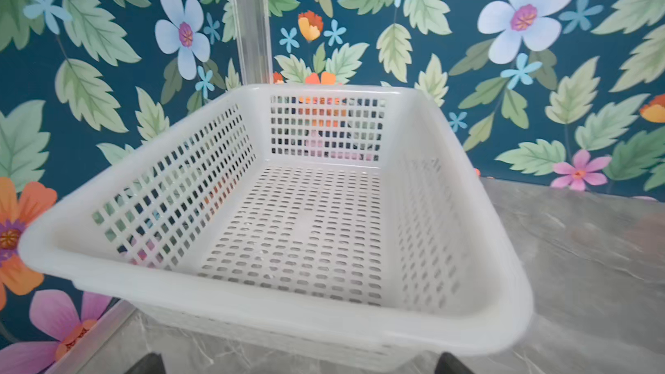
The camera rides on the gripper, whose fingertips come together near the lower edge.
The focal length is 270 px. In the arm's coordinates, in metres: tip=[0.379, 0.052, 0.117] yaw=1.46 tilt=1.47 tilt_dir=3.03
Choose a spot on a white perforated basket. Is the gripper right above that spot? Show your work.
White perforated basket: pixel (298, 225)
Where the gripper would land: below the picture
Offset right in the picture ≈ -0.002 m
Offset up in the picture ≈ 0.205 m
Picture right, in the arm's axes = (cos(yaw), sin(yaw)) = (cos(1.46), sin(1.46)) = (0.111, 0.994)
Picture up, in the arm's axes = (-sin(yaw), cos(yaw)) = (-0.994, 0.111)
Move = offset right × picture right + offset up × picture up = -0.002 × (0.111, 0.994) + 0.205 × (-0.994, 0.111) = (-0.204, 0.021) m
New position = tip + move = (0.379, 0.052) + (-0.204, 0.021) = (0.175, 0.073) m
Length of the move = √((-0.204)² + 0.021²) = 0.205 m
Lined up (within 0.02 m)? 0.205 ≥ 0.02, so no
